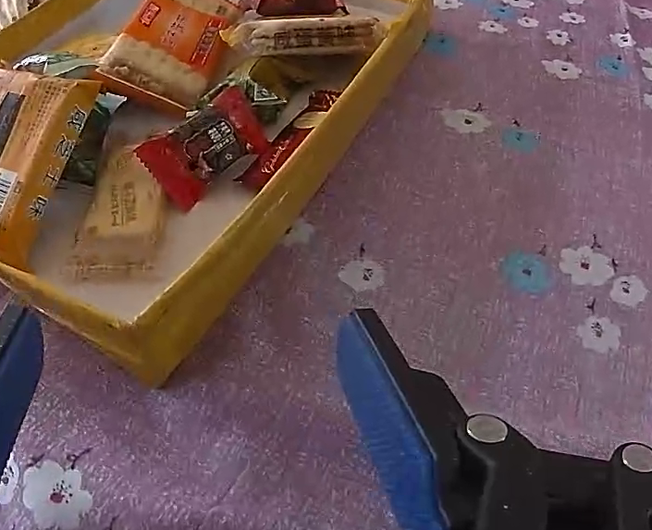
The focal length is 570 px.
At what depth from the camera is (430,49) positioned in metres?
0.35

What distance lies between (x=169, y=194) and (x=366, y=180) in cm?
9.5

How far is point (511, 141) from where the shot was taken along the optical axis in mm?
293

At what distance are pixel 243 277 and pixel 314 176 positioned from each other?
0.194 ft

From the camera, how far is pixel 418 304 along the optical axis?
22.8cm

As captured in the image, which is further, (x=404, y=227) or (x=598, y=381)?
(x=404, y=227)

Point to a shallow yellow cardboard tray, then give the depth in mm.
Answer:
[393,50], 288 mm

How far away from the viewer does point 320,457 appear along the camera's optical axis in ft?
0.60

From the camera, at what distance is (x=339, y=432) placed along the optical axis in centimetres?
18.9

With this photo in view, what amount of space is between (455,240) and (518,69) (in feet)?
0.51

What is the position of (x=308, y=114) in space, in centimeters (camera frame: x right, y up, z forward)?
(-0.8, 7.8, 28.9)

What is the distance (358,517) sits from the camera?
0.17 m

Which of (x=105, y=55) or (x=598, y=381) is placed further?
(x=105, y=55)

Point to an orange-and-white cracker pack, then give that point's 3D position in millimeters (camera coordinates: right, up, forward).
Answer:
(166, 37), at (-90, 131, 301)

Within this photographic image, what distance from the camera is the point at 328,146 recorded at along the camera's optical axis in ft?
0.84

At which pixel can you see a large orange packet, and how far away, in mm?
[10, 157], 224 mm

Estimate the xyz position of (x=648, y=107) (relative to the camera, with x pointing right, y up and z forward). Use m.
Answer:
(0.210, 0.086, 0.311)

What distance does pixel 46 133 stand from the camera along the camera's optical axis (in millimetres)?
221

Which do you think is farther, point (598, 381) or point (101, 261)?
point (101, 261)
